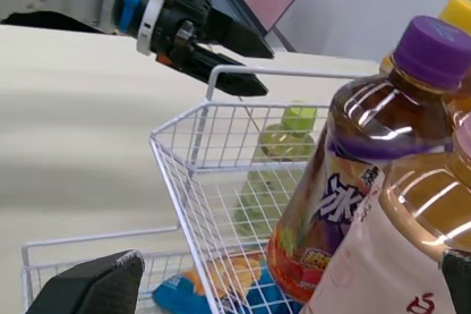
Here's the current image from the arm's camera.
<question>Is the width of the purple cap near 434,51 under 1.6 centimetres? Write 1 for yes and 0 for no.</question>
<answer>0</answer>
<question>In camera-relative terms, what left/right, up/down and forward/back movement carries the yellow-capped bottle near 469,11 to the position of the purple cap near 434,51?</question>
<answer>3.6 centimetres left / 3.8 centimetres down / 4.7 centimetres back.</answer>
